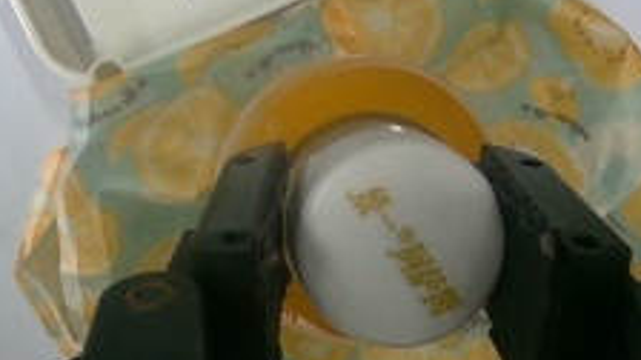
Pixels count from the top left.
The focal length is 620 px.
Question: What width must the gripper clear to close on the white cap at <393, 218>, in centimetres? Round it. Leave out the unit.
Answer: 3

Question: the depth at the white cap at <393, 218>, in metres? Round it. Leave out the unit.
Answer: 0.09

